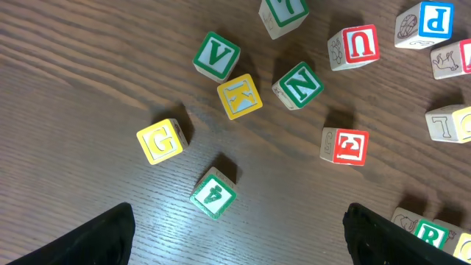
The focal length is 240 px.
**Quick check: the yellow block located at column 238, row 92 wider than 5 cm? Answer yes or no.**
no

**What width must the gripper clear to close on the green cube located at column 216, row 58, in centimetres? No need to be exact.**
3 cm

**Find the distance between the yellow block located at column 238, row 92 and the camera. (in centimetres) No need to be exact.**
20 cm

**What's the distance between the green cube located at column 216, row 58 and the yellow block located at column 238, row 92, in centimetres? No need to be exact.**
3 cm

